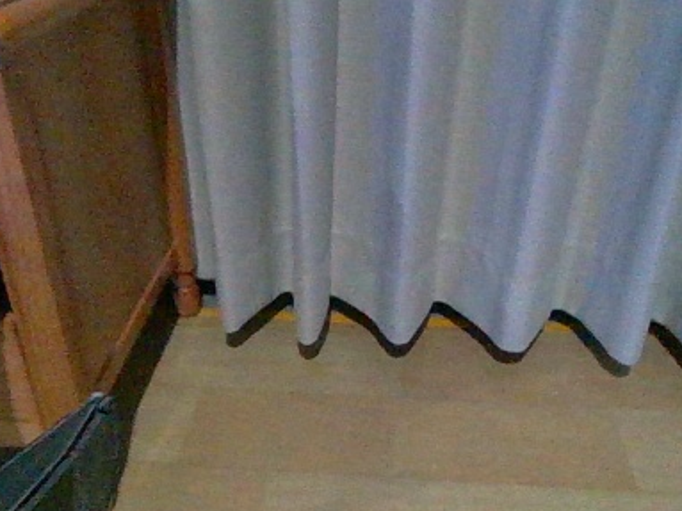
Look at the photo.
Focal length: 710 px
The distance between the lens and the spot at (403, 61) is 0.770 m.
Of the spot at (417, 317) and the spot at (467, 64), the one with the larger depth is the spot at (417, 317).
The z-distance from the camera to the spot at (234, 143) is 0.812 m.
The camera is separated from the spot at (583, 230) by 0.866 m.
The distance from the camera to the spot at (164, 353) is 0.964 m.
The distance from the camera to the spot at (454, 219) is 0.884 m.
